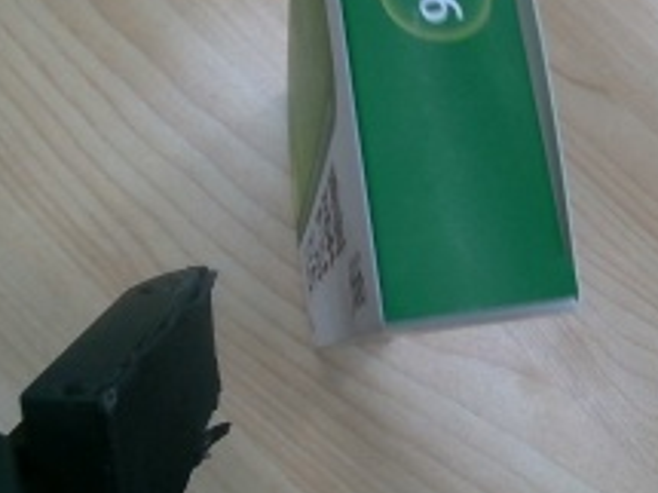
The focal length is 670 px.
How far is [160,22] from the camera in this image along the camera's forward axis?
0.242 metres

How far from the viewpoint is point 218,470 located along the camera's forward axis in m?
0.217

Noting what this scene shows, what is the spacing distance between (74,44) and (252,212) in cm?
8.4

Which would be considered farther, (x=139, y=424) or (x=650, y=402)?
(x=650, y=402)

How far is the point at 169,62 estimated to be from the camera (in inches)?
9.44

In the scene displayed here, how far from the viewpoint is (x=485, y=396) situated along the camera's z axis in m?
0.225

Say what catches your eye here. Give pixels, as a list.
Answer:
- box [439,120]

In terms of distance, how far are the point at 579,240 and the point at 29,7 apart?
0.687ft

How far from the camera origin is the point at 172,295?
0.090m

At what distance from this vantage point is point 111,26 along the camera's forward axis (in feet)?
0.791

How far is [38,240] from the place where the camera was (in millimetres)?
228

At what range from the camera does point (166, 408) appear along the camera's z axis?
3.18 inches

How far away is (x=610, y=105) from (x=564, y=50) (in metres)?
0.027

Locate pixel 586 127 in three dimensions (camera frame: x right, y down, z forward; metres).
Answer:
(0.096, -0.045, 0.243)

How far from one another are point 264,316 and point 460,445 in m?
0.080

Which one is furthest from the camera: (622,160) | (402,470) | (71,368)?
(622,160)

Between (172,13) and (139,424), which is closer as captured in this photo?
(139,424)

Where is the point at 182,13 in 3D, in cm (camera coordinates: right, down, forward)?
(-5.1, -8.2, 24.3)
